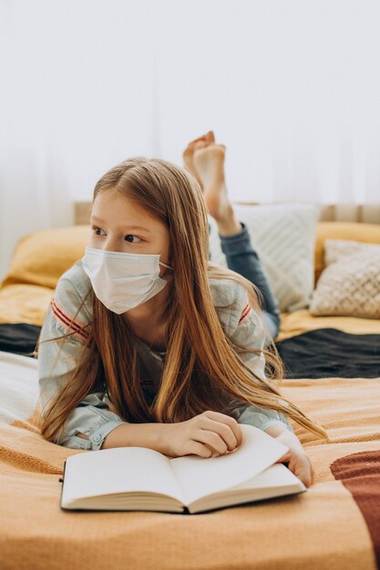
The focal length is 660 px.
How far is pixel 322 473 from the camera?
3.20 ft

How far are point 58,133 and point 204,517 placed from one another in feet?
7.74

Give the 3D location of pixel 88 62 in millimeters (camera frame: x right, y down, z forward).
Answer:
(-431, -949, 2824)

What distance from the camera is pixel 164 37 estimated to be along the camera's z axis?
277 centimetres

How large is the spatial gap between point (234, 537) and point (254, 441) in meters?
0.20

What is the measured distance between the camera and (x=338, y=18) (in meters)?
2.64

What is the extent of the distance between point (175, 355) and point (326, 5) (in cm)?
201

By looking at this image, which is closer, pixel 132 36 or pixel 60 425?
pixel 60 425

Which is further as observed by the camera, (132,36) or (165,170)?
(132,36)

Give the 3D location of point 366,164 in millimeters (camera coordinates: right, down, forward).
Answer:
(717, -490, 2691)

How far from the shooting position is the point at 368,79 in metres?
2.66

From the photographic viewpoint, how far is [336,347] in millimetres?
1798

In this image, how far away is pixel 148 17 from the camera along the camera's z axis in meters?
2.77

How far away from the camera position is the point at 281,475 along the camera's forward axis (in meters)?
0.85

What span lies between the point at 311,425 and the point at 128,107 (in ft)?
6.68

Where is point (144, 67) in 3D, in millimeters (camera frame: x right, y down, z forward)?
(-192, -916, 2795)

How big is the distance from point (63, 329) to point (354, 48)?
2.01 meters

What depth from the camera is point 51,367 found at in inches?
45.1

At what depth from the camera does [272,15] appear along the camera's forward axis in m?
2.68

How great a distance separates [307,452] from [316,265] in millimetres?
1497

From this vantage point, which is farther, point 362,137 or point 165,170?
point 362,137
